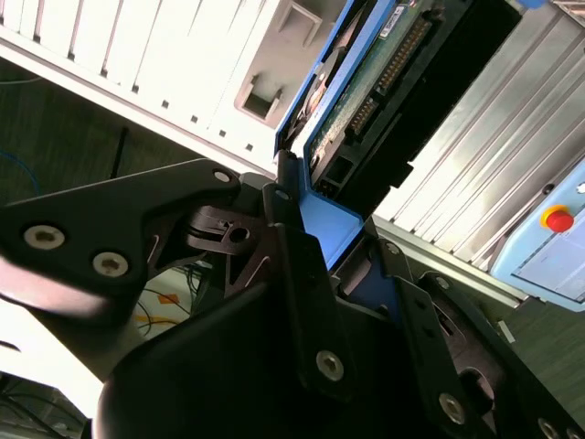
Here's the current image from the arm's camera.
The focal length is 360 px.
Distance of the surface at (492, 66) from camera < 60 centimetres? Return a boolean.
true
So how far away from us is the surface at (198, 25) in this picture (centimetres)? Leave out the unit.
41.5
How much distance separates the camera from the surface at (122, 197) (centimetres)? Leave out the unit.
8.6
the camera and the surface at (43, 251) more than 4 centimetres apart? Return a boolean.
true
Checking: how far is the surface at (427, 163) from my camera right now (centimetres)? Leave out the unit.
49.7
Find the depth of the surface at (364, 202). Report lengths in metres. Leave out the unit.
0.137
